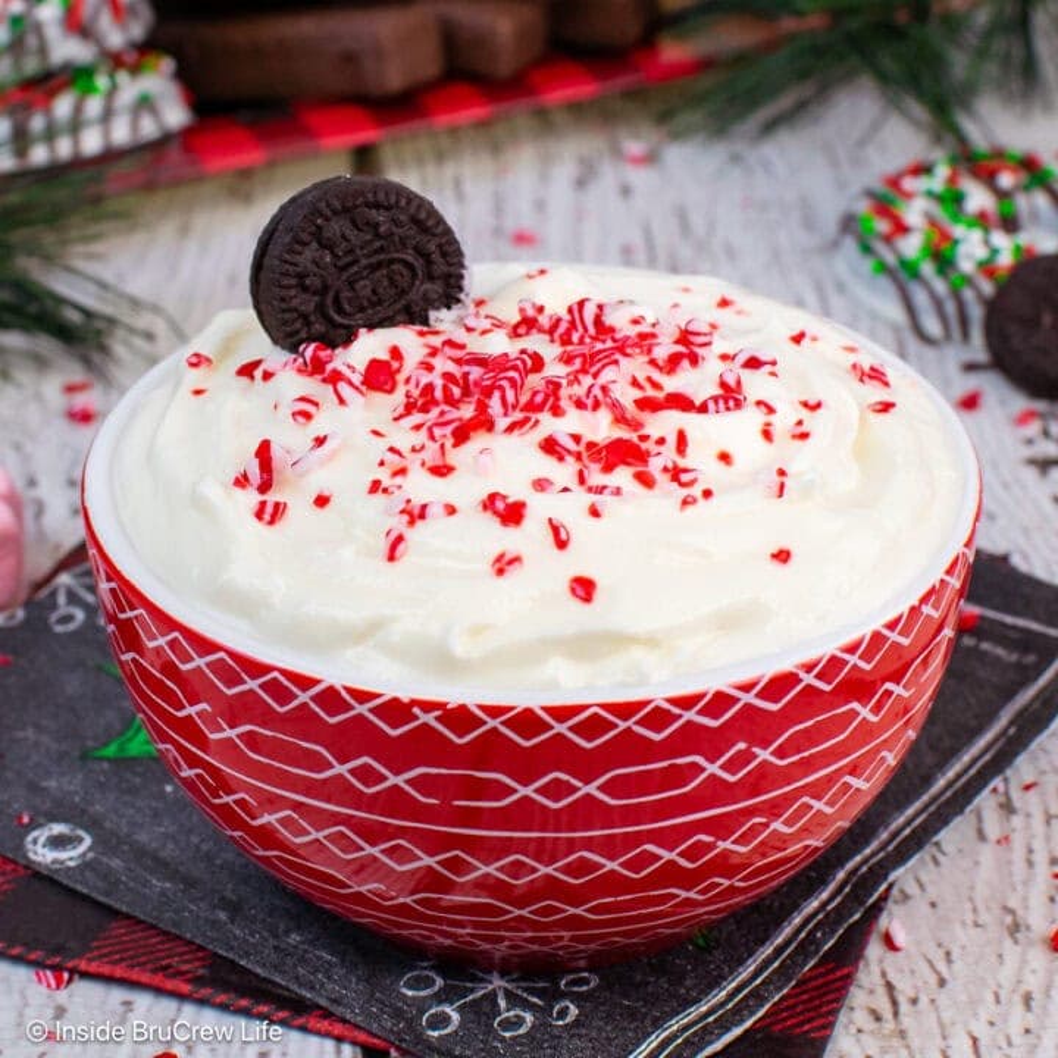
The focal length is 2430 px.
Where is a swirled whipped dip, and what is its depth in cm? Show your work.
Location: (544, 484)
Opposite edges: (121, 495), (961, 472)
Apparent size = √((961 − 121)² + (495 − 472)²) = 840 px
True size ≈ 15.8 cm
Depth = focal length × true size / apparent size = 2430 × 15.8 / 840 = 45.7 cm
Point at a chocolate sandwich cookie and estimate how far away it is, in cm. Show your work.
Location: (353, 262)
Opposite edges: (250, 285), (456, 238)
Apparent size = √((456 − 250)² + (285 − 238)²) = 211 px
True size ≈ 4.4 cm
Depth = focal length × true size / apparent size = 2430 × 4.4 / 211 = 50.7 cm
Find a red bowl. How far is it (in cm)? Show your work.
Location: (525, 769)
Opposite edges: (157, 747), (885, 776)
Apparent size = √((885 − 157)² + (776 − 747)²) = 729 px
True size ≈ 13.3 cm
Depth = focal length × true size / apparent size = 2430 × 13.3 / 729 = 44.3 cm
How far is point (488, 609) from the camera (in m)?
0.428
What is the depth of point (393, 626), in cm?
42.9
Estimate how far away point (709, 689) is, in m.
0.423
